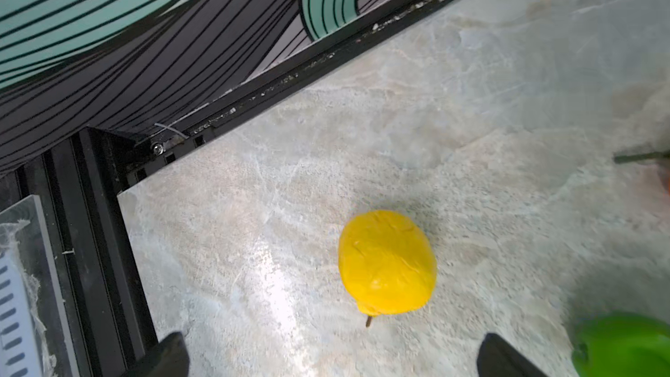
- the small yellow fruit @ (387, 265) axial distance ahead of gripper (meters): 0.049
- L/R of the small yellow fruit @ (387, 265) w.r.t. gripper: right
